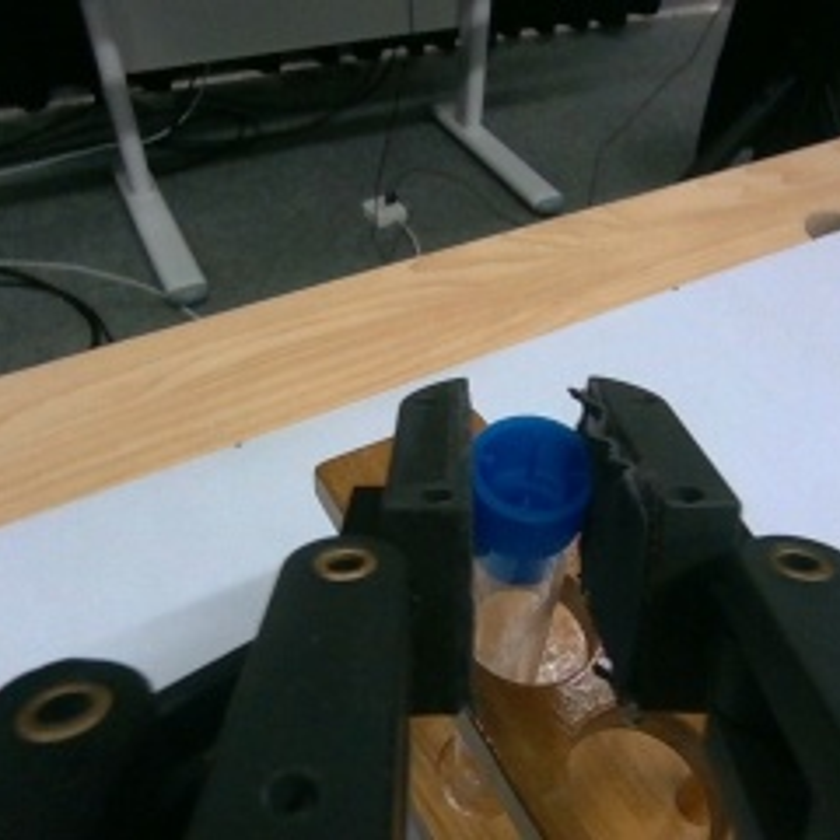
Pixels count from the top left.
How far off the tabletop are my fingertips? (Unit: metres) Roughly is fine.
0.11
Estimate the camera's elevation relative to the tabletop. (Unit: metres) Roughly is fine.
0.19
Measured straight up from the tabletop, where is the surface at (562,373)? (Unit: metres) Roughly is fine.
0.00
